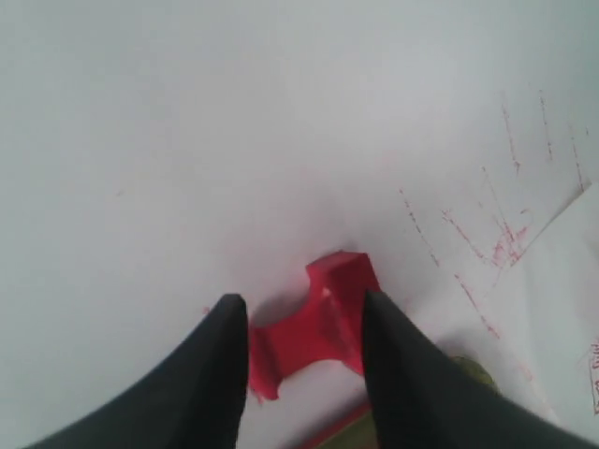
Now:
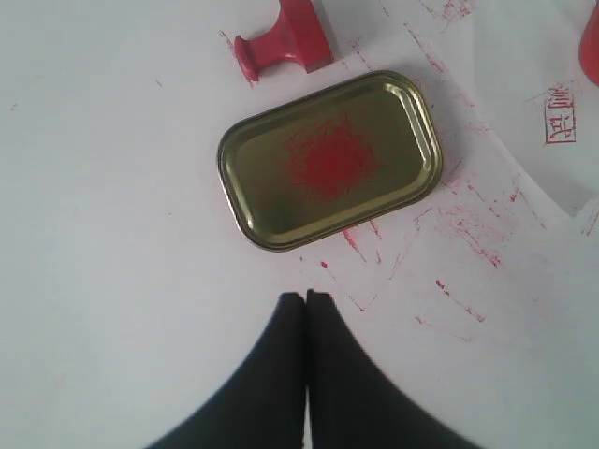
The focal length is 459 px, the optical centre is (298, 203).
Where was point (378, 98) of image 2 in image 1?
hidden
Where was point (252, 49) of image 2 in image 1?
[272, 347]
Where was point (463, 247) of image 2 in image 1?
out of view
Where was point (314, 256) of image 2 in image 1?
out of view
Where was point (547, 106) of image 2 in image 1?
[591, 366]
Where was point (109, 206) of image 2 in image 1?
out of view
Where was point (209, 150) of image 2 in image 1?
out of view
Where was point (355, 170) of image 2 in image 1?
out of view
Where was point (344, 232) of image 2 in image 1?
out of view
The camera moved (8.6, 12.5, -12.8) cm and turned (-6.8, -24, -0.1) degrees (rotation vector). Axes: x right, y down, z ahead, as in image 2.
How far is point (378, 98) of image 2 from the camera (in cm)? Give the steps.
Same point in image 1: hidden, so can't triangulate
Depth: about 29.5 cm
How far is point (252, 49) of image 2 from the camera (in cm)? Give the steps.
Same point in image 1: (272, 347)
Lens distortion: small
Corrected for the turn = (272, 347) rotated by (6.8, 24, 0.1) degrees = (470, 296)
Disparity in y = 296 - 49 = 247 px
Pixels from centre = 296 - 203 = 93 px
Depth = (focal length * move down - pixels from centre * move ahead) / disparity = (459 * 12.5 - 93 * (-12.8)) / 247 = (5737.5 - (-1190.4)) / 247 = 6927.9 / 247 = 28.0 cm
